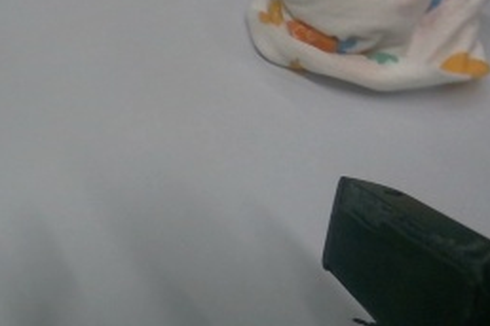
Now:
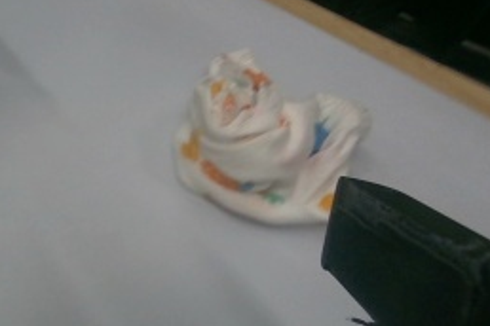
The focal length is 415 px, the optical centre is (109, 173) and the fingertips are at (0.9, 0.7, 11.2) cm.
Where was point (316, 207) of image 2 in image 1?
[440, 68]
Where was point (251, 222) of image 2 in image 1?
[353, 90]
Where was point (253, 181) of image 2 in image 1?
[357, 34]
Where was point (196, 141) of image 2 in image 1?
[279, 1]
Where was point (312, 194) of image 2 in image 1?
[434, 52]
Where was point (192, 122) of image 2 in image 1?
out of view
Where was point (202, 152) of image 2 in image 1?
[288, 10]
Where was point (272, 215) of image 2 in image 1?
[382, 77]
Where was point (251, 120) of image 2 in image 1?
out of view
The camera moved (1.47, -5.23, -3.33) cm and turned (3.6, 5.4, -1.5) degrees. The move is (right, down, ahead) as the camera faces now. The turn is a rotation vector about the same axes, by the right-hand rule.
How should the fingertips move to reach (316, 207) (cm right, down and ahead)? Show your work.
Match in image 1: (440, 68)
Lens distortion: small
With the camera's turn undone = (440, 68) rotated by (-3.6, -5.4, 1.5) degrees = (379, 109)
Parallax in y = 109 − 207 = -98 px
Pixels from centre = 109 − 173 = -64 px
Depth = (focal length × move down − pixels from centre × move ahead) ÷ parallax = (415 × (-5.23) − (-64) × (-3.33)) ÷ (-98) = (-2170.45 − 213.12) ÷ (-98) = -2383.57 ÷ (-98) = 24.3 cm
Right of the camera = (x − centre x) × depth ÷ focal length = (316 − 109) × 24.3 ÷ 415 = 12.1 cm
Down from the camera = (y − centre y) × depth ÷ focal length = (207 − 173) × 24.3 ÷ 415 = 2.0 cm
Offset = (right, down, depth) − fingertips = (12.1, 2.0, 24.3) − (0.9, 0.7, 11.2) = (11.2, 1.3, 13.1) cm
Would the fingertips close on that exact spot? no
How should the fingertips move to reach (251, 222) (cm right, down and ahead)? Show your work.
Match in image 1: (353, 90)
Lens distortion: small
With the camera's turn undone = (353, 90) rotated by (-3.6, -5.4, 1.5) degrees = (303, 126)
Parallax in y = 126 − 222 = -96 px
Pixels from centre = 126 − 173 = -47 px
Depth = (focal length × move down − pixels from centre × move ahead) ÷ parallax = (415 × (-5.23) − (-47) × (-3.33)) ÷ (-96) = (-2170.45 − 156.51) ÷ (-96) = -2326.96 ÷ (-96) = 24.2 cm
Right of the camera = (x − centre x) × depth ÷ focal length = (251 − 109) × 24.2 ÷ 415 = 8.3 cm
Down from the camera = (y − centre y) × depth ÷ focal length = (222 − 173) × 24.2 ÷ 415 = 2.9 cm
Offset = (right, down, depth) − fingertips = (8.3, 2.9, 24.2) − (0.9, 0.7, 11.2) = (7.4, 2.2, 13.0) cm
Would the fingertips close on that exact spot? no
